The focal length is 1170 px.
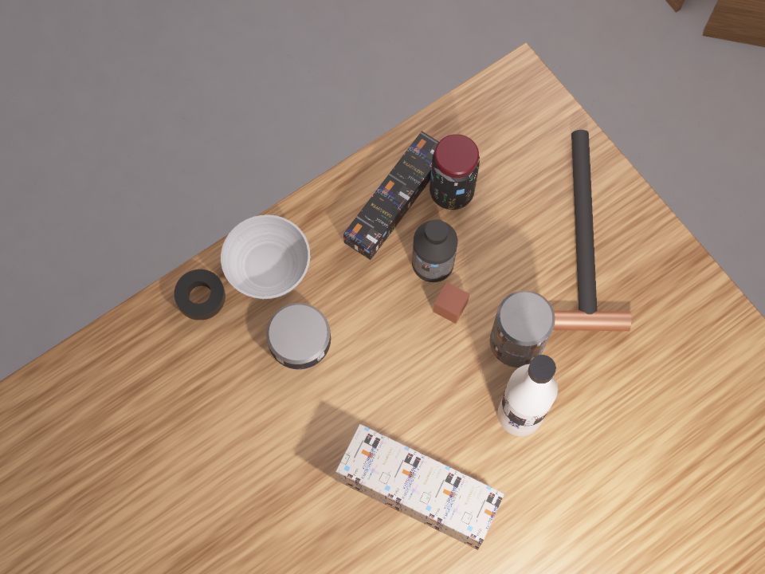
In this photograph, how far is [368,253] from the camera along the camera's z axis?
1594mm

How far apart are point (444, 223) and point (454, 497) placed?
0.348 m

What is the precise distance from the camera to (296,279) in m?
1.589

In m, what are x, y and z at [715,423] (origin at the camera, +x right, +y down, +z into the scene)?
(0.439, 0.180, 1.539)

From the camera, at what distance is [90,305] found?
246.3 cm

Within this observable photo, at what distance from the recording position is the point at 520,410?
4.633 feet

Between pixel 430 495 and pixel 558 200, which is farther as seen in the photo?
pixel 558 200

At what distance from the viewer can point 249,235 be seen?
1.611m

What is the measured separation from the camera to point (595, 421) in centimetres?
154.1

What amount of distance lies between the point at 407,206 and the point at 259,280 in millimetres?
229

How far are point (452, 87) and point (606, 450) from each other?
1298 millimetres

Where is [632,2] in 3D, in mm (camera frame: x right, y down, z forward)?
(580, -660, 2708)

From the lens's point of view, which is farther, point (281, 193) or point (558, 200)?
point (281, 193)

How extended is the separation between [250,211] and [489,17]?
2.368 ft

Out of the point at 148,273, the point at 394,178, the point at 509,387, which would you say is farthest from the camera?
the point at 148,273

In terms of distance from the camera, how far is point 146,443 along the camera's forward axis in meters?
1.531

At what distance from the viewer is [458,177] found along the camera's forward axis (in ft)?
5.047
